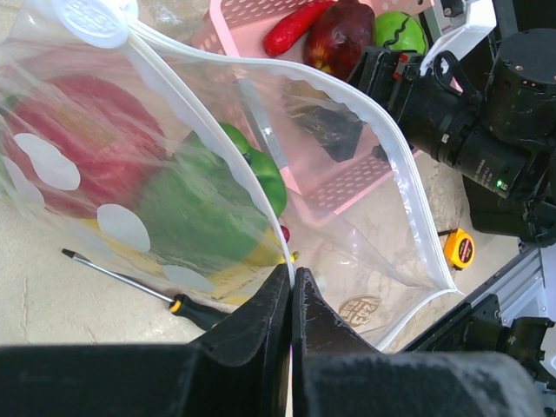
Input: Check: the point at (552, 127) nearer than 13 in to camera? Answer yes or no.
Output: yes
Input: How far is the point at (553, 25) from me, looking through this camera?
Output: 416 mm
